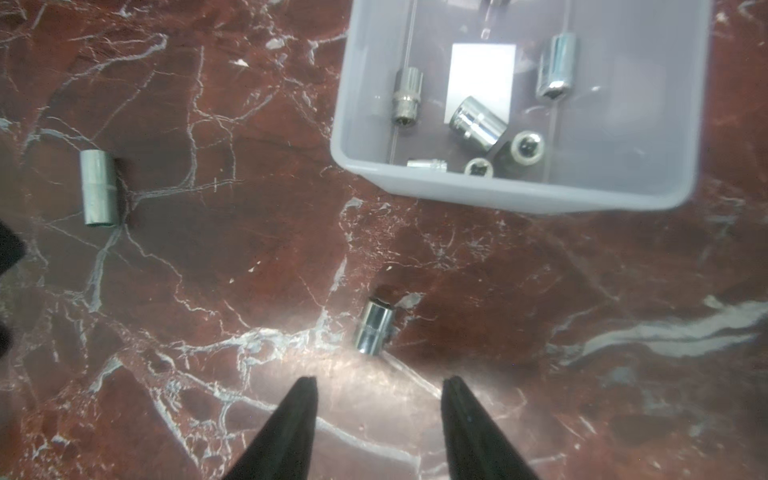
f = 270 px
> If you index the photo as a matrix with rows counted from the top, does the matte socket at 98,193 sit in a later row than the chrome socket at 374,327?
no
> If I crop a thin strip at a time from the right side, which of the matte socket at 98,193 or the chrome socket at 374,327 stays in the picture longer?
the matte socket
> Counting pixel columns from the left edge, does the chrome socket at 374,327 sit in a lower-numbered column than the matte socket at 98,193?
no
